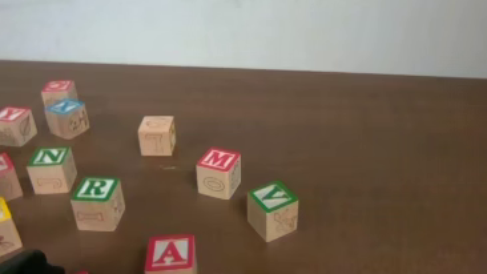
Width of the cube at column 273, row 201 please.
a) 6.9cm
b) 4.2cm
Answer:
b
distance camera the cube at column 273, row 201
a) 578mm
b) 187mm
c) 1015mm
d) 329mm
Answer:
d
